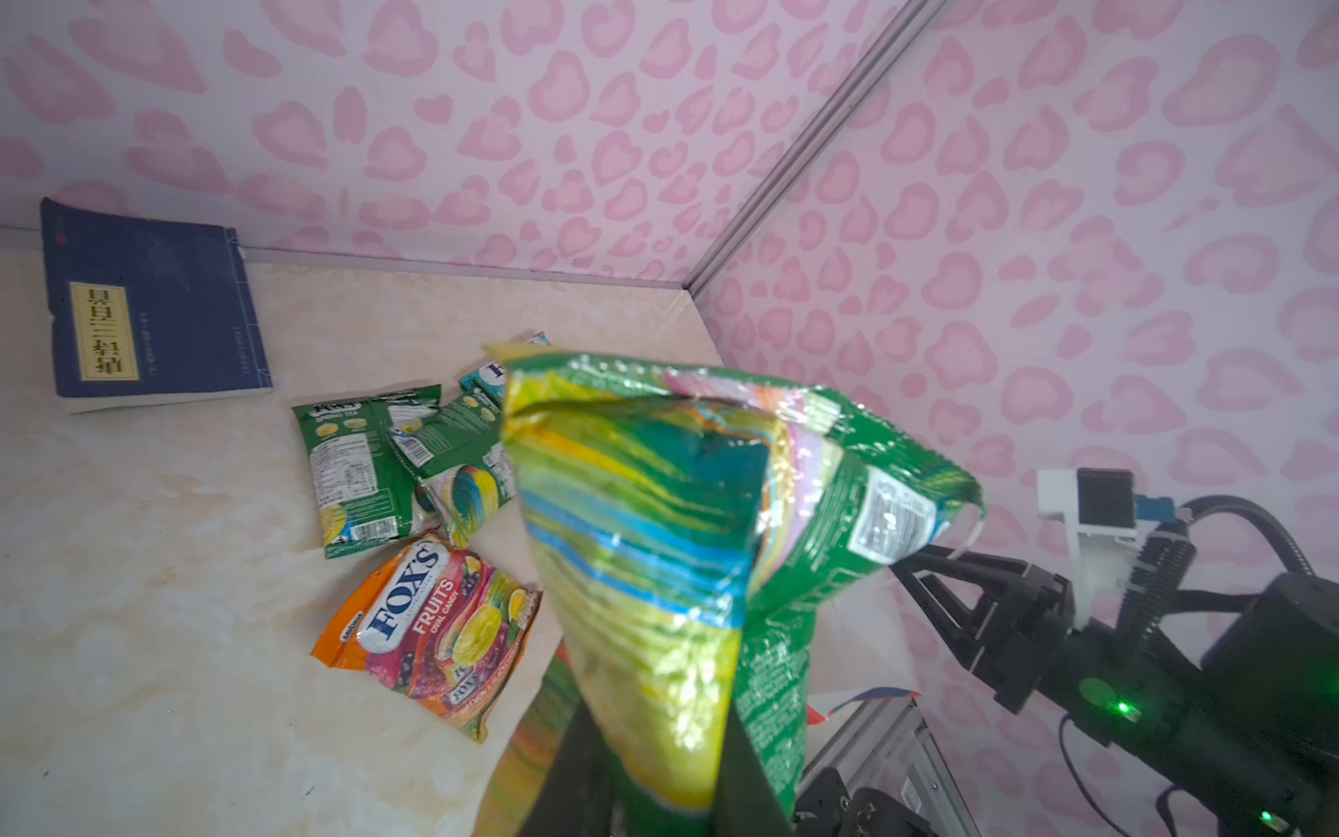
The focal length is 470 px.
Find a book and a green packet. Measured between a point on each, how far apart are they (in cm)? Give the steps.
Book: at (155, 333), depth ≈ 40.8 cm
Green packet: at (374, 507), depth ≈ 42.0 cm
Difference across the image ≈ 23.4 cm
Depth difference = 42.0 - 40.8 = 1.2 cm
Distance = sqrt(difference across the image^2 + depth difference^2) = sqrt(23.4^2 + 1.2^2) = 23.4 cm
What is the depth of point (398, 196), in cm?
54.5
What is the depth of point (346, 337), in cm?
51.2
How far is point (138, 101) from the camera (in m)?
0.38
